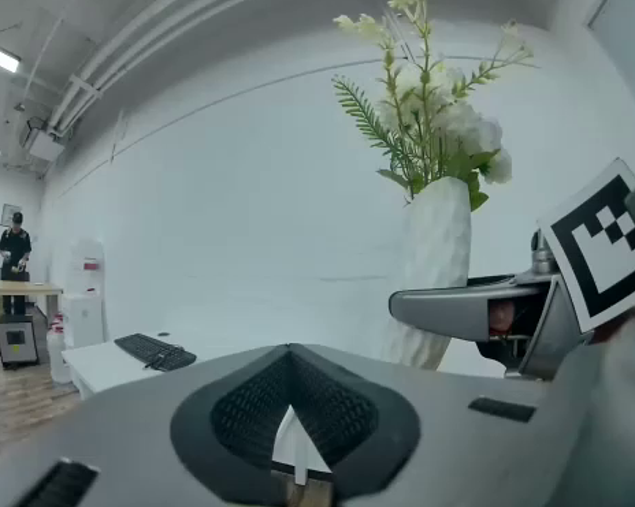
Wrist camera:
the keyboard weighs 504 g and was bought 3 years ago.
Input: Looking at this photo, is the point at (371, 306) or the point at (221, 88) farther from where the picture was taken?
Output: The farther one is the point at (221, 88).
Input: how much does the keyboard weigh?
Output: the keyboard weighs 504 g.
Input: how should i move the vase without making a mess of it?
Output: grip it gently around the body and keep it upright so the flowers don't fall out.
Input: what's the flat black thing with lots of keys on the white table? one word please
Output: keyboard
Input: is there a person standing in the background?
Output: yes, on the left
Input: depth of the vase at (438, 256)
Answer in inches.
Output: Approximately 6.7 in.
